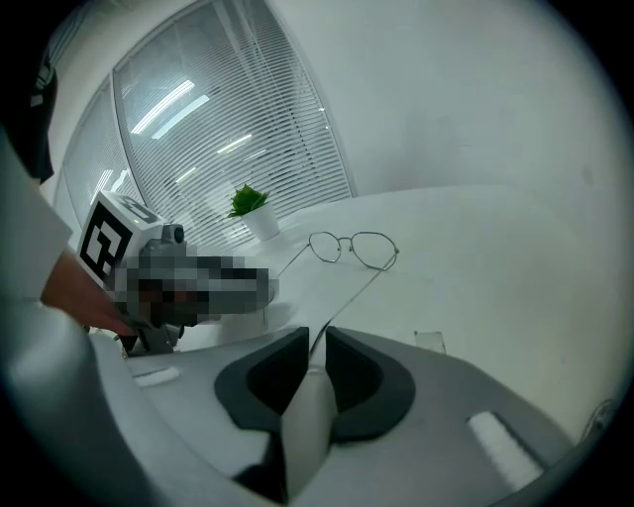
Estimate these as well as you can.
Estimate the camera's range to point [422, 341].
It's 9.0 centimetres away.
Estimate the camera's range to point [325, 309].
It's 15.4 centimetres away.
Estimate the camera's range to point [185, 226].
It's 69.1 centimetres away.
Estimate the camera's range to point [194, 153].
It's 53.7 centimetres away.
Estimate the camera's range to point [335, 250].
It's 25.6 centimetres away.
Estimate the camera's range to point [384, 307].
It's 13.1 centimetres away.
